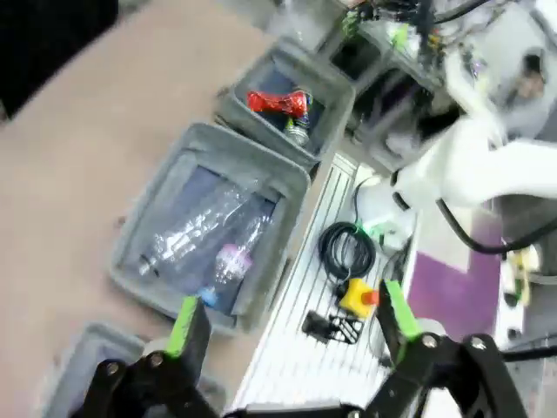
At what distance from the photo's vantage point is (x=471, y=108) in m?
1.502

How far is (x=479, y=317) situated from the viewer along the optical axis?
2.590 feet

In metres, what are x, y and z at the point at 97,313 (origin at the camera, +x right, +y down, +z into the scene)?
(-0.270, 0.149, 0.402)

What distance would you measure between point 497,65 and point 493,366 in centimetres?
308.0

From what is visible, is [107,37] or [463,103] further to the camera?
[463,103]

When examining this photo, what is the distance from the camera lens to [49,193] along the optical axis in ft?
1.369

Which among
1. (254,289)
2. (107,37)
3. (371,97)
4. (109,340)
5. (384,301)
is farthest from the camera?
(371,97)

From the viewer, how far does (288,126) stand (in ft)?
2.027

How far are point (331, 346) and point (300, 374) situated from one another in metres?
0.108

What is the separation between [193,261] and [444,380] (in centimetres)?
44.9

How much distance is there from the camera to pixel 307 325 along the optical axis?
70.8cm

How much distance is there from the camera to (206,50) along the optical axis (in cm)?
65.6

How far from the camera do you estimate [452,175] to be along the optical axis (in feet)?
1.858

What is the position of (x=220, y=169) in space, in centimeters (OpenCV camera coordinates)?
(-10.5, -8.1, 56.3)

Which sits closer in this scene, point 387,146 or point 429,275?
point 429,275

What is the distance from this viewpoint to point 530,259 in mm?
933

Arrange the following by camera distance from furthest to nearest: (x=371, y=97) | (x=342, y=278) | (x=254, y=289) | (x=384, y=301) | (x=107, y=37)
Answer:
1. (x=371, y=97)
2. (x=342, y=278)
3. (x=107, y=37)
4. (x=254, y=289)
5. (x=384, y=301)

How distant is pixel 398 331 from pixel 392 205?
703 mm

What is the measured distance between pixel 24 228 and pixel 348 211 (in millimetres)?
770

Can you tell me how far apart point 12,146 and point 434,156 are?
860 mm

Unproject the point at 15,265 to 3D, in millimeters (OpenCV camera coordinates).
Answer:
(-404, 78, 358)

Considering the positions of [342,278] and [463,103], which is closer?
[342,278]

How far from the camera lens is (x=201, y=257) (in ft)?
1.649
